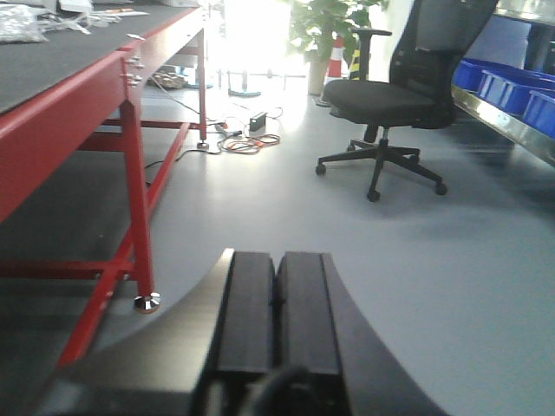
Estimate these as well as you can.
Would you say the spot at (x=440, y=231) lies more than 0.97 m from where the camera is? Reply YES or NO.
YES
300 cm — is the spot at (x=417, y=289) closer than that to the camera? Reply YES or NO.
YES
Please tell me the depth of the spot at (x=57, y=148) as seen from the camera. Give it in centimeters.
Depth: 61.9 cm.
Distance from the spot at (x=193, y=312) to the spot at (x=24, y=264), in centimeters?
140.2 cm or so.
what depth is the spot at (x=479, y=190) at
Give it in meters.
The camera is 2.159 m from the spot at (x=479, y=190).
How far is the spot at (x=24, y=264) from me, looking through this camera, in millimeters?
Roughly 1280 mm.
